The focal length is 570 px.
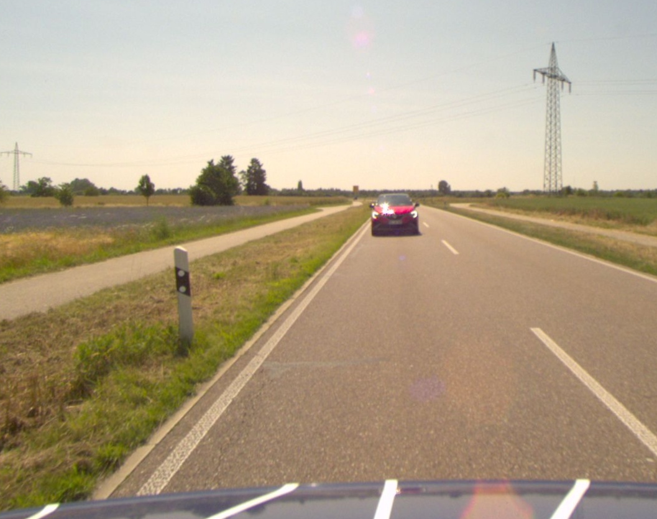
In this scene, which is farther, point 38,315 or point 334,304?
point 38,315

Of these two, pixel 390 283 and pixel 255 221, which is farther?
pixel 255 221

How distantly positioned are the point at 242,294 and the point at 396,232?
14093 millimetres

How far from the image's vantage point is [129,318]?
29.6 ft

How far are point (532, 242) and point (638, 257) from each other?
475 cm

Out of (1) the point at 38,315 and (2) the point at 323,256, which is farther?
(2) the point at 323,256

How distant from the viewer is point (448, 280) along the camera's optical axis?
10.7m

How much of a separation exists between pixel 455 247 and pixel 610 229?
1318 centimetres

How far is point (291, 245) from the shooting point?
61.8 ft

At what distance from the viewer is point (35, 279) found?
13.6 meters

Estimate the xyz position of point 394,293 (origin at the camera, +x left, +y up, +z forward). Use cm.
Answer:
(-118, -54, 954)

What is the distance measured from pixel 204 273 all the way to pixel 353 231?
11861 millimetres

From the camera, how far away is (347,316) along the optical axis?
26.0 ft

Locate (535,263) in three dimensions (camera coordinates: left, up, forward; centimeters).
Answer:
(-473, -9, 1234)

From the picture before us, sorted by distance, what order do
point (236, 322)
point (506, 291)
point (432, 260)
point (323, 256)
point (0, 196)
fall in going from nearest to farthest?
point (236, 322) → point (506, 291) → point (432, 260) → point (323, 256) → point (0, 196)

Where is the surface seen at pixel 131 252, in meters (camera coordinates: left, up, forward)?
(5.91, 0.30, 18.44)

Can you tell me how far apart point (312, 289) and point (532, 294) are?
3.86m

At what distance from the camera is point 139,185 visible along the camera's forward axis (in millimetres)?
81304

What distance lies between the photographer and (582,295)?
8587 mm

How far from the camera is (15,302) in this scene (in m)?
10.8

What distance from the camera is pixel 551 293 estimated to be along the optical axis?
895 cm

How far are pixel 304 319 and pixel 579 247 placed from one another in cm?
1025

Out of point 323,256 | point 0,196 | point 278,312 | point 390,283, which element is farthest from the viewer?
point 0,196
